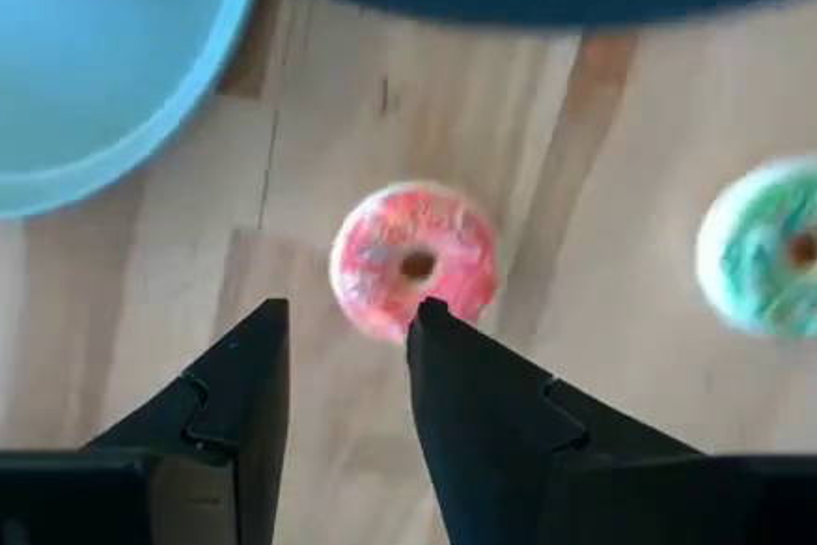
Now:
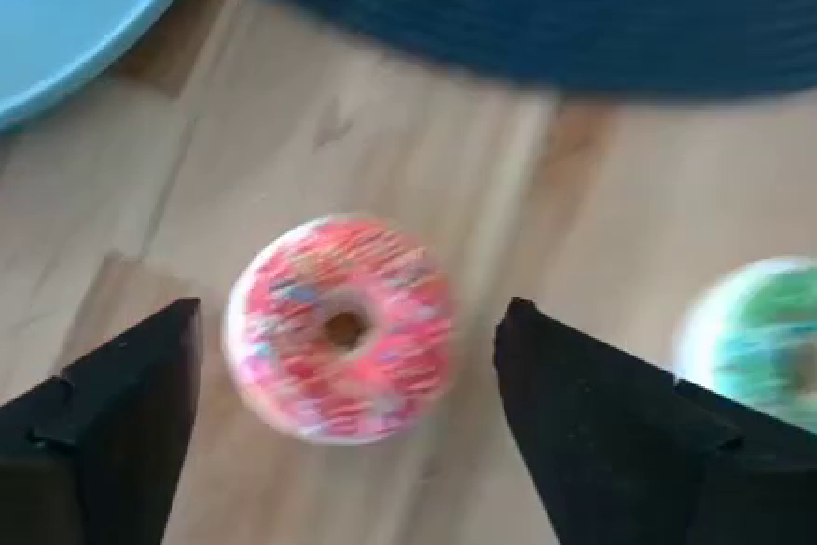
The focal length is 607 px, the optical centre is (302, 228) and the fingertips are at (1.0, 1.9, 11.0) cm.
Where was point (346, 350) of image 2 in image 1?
[420, 281]
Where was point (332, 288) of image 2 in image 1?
[402, 244]
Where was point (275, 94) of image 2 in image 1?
[337, 77]
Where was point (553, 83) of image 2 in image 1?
[575, 22]
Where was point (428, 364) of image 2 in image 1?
[479, 288]
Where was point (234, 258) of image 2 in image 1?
[330, 217]
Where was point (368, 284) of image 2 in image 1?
[428, 238]
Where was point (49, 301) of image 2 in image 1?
[201, 271]
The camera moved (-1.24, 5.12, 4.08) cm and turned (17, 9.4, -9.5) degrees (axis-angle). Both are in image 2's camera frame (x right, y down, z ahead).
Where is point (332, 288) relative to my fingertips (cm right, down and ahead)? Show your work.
Match in image 1: (402, 244)
Lens distortion: small
Without the rotation = (402, 244) rotated by (-17, -9.4, 9.5) degrees = (284, 438)
Disparity in y = 438 - 288 = 150 px
Pixels from centre = 438 - 228 = 210 px
Depth = (focal length × move down - pixels from centre × move ahead) / disparity = (607 × 5.12 - 210 × 4.08) / 150 = (3107.84 - 856.8) / 150 = 2251.04 / 150 = 15.0 cm
Right of the camera = (x - centre x) × depth / focal length = (332 - 302) × 15.0 / 607 = 0.7 cm
Down from the camera = (y - centre y) × depth / focal length = (288 - 228) × 15.0 / 607 = 1.5 cm
Offset = (right, down, depth) - fingertips = (0.7, 1.5, 15.0) - (1.0, 1.9, 11.0) = (-0.3, -0.4, 4.0) cm
Between the fingers? no
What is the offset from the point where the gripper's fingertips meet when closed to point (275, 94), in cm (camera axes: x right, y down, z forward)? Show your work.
Match in image 1: (337, 77)
Lens distortion: small
Without the rotation = (337, 77) rotated by (-17, -9.4, 9.5) degrees = (246, 259)
Disparity in y = 259 - 94 = 165 px
Pixels from centre = 259 - 228 = 31 px
Depth = (focal length × move down - pixels from centre × move ahead) / disparity = (607 × 5.12 - 31 × 4.08) / 165 = (3107.84 - 126.48) / 165 = 2981.36 / 165 = 18.1 cm
Right of the camera = (x - centre x) × depth / focal length = (275 - 302) × 18.1 / 607 = -0.8 cm
Down from the camera = (y - centre y) × depth / focal length = (94 - 228) × 18.1 / 607 = -4.0 cm
Offset = (right, down, depth) - fingertips = (-0.8, -4.0, 18.1) - (1.0, 1.9, 11.0) = (-1.8, -5.9, 7.1) cm
Between the fingers? no
